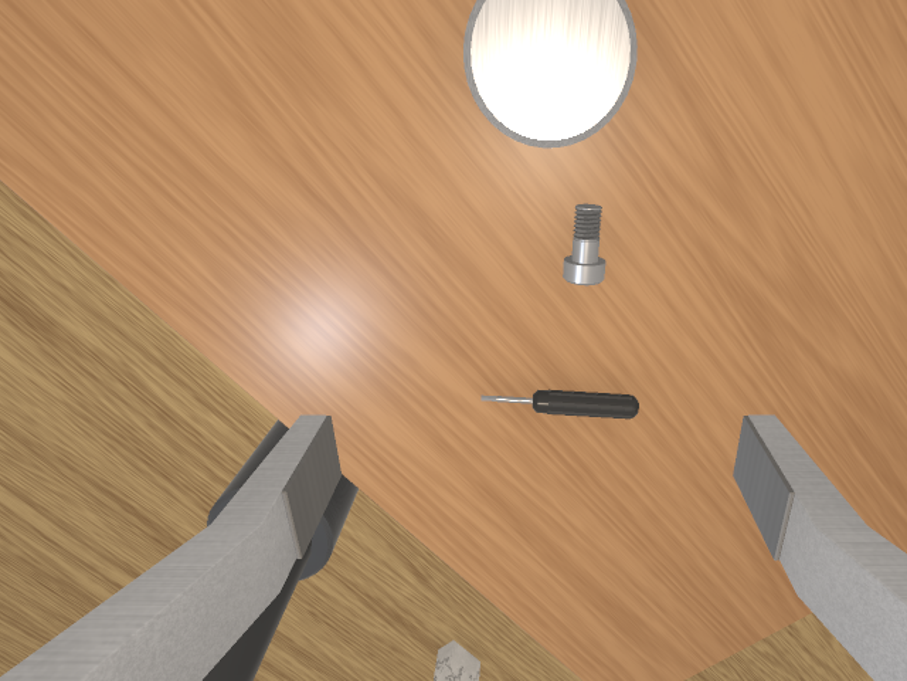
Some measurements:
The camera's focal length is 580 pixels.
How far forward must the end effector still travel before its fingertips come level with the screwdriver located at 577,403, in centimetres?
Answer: 24.7 cm
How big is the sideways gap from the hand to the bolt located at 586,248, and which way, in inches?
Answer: right by 1.1 in
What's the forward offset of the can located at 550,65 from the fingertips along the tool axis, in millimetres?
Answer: 234 mm
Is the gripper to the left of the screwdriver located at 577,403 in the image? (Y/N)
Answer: Y
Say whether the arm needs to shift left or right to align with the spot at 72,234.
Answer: left
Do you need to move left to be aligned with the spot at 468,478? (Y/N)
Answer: Y
